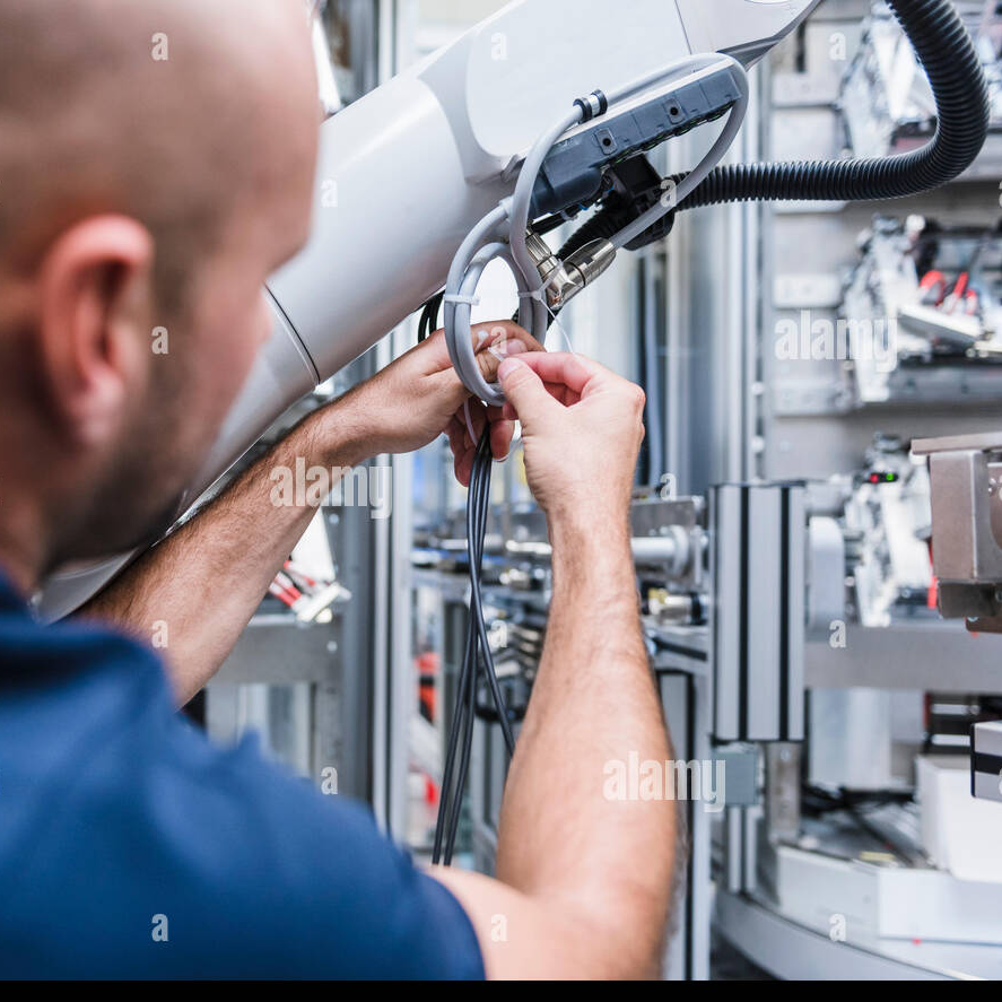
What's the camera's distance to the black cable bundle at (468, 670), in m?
About 0.829 m.
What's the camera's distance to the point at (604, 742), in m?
About 0.600 m.
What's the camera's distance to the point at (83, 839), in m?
About 0.447 m.
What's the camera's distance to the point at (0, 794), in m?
About 0.442 m.
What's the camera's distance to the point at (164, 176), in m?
About 0.467 m.
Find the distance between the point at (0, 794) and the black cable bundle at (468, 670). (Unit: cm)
Roughly 44.2 cm in a straight line.
